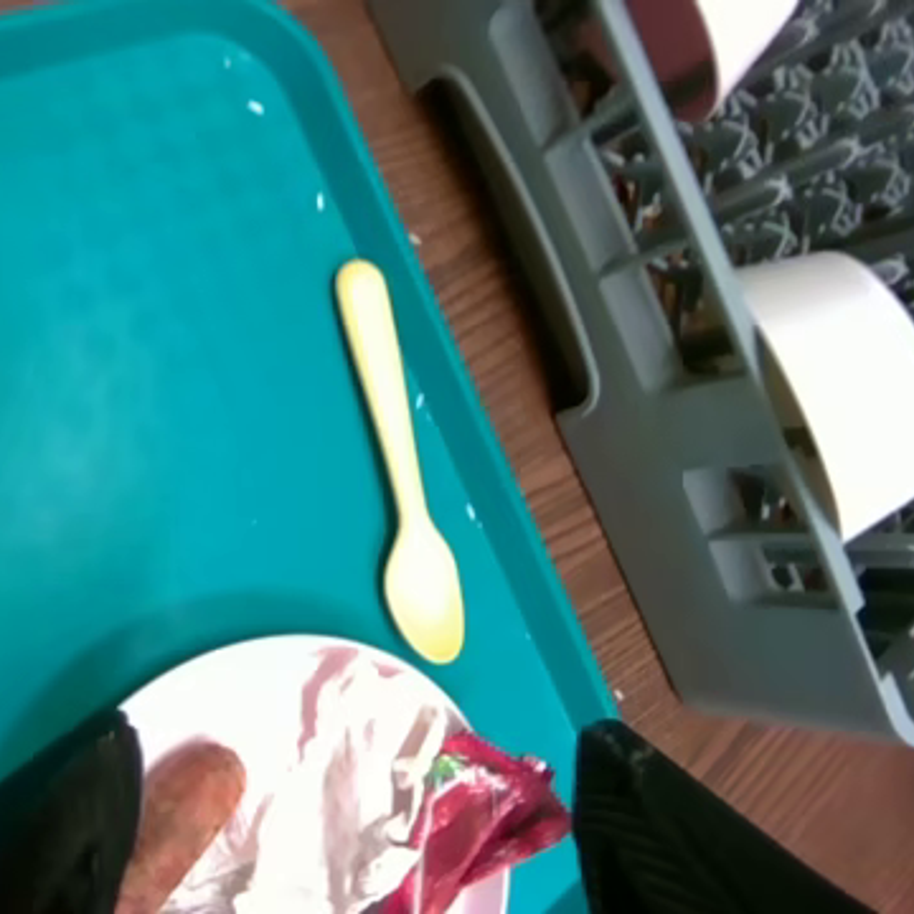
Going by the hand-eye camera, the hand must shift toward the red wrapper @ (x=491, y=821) down.
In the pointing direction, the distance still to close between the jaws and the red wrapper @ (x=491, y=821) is 13.4 cm.
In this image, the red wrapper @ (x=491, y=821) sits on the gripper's right.
